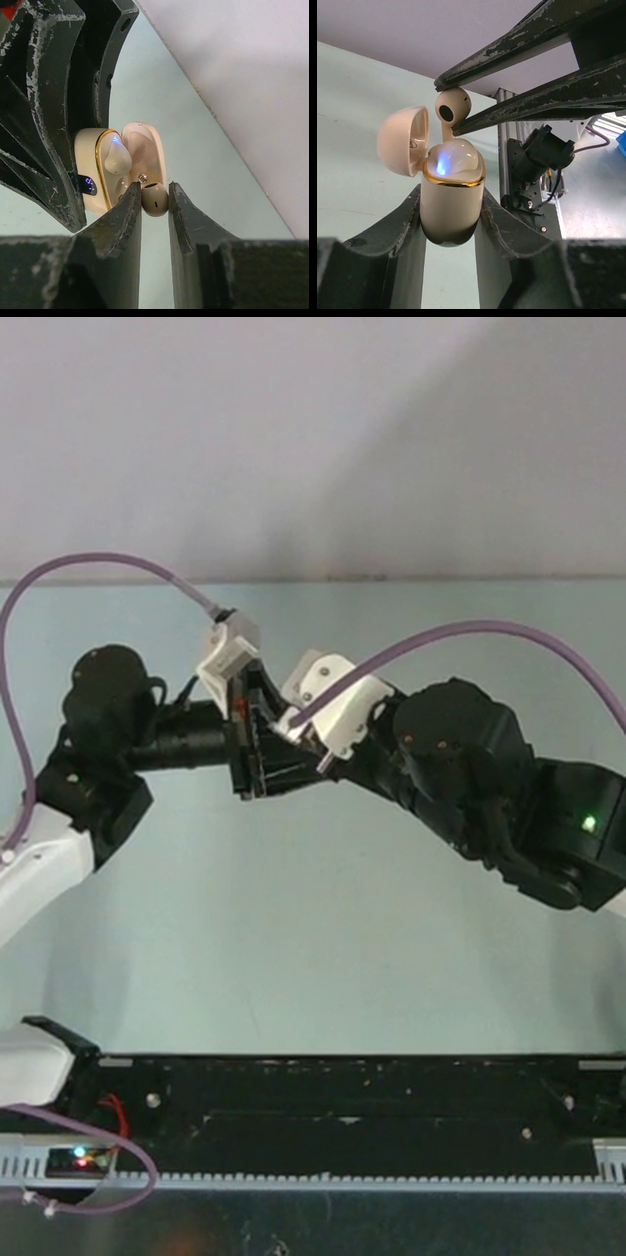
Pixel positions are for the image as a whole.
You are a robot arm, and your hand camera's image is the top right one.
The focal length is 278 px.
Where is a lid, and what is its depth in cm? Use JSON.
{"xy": [403, 140], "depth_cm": 8.9}
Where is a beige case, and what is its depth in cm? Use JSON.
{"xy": [450, 216], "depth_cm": 9.2}
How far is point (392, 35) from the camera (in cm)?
72.2
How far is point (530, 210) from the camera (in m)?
0.550
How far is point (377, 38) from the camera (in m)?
0.733
